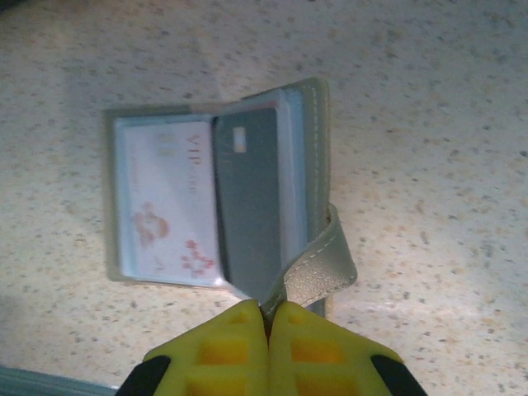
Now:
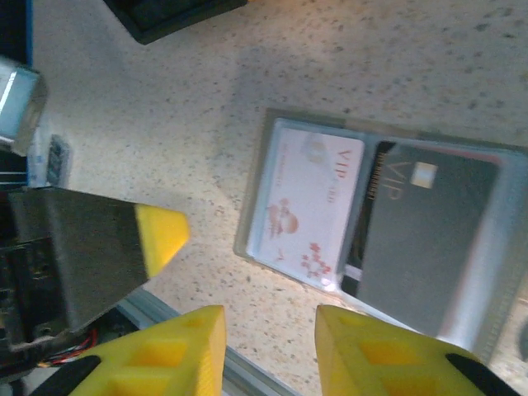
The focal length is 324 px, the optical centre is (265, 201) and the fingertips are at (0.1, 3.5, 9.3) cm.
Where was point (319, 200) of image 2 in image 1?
[183, 194]
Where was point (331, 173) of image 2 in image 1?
[186, 162]
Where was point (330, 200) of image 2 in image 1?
[193, 191]
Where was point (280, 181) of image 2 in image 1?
[137, 185]
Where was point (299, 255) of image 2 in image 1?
[177, 258]
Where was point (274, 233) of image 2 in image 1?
[146, 243]
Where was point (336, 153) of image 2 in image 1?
[185, 141]
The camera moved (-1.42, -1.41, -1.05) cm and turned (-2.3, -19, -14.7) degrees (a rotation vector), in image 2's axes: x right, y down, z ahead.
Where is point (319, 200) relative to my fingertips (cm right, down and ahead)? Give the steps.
In image 1: (183, 194)
Lens distortion: small
Corrected for the turn = (183, 194) rotated by (2.3, 19, 14.7) degrees = (297, 175)
Parallax in y = 175 - 200 = -25 px
Pixels from centre = 175 - 201 = -26 px
Depth = (focal length * move down - pixels from centre * move ahead) / parallax = (324 * (-1.41) - (-26) * (-1.05)) / (-25) = (-456.84 - 27.3) / (-25) = -484.14 / (-25) = 19.4 cm
Right of the camera = (x - centre x) * depth / focal length = (319 - 265) * 19.4 / 324 = 3.2 cm
Down from the camera = (y - centre y) * depth / focal length = (200 - 201) * 19.4 / 324 = -0.1 cm
From the fingertips = (right, down, depth) - fingertips = (3.2, -0.1, 19.4) - (0.1, 3.5, 9.3) = (3.1, -3.6, 10.1) cm
If I closed now, would that point be between the fingertips? no
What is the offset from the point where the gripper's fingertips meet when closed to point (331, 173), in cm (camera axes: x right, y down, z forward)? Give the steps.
In image 1: (186, 162)
Lens distortion: small
Corrected for the turn = (186, 162) rotated by (2.3, 19, 14.7) degrees = (308, 145)
Parallax in y = 145 - 173 = -28 px
Pixels from centre = 145 - 201 = -56 px
Depth = (focal length * move down - pixels from centre * move ahead) / parallax = (324 * (-1.41) - (-56) * (-1.05)) / (-28) = (-456.84 - 58.8) / (-28) = -515.64 / (-28) = 18.4 cm
Right of the camera = (x - centre x) * depth / focal length = (331 - 265) * 18.4 / 324 = 3.7 cm
Down from the camera = (y - centre y) * depth / focal length = (173 - 201) * 18.4 / 324 = -1.6 cm
From the fingertips = (right, down, depth) - fingertips = (3.7, -1.6, 18.4) - (0.1, 3.5, 9.3) = (3.6, -5.1, 9.1) cm
If I closed now, would that point be between the fingertips? no
